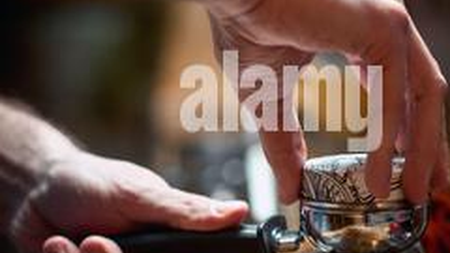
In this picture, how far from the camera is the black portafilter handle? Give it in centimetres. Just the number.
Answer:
110.8
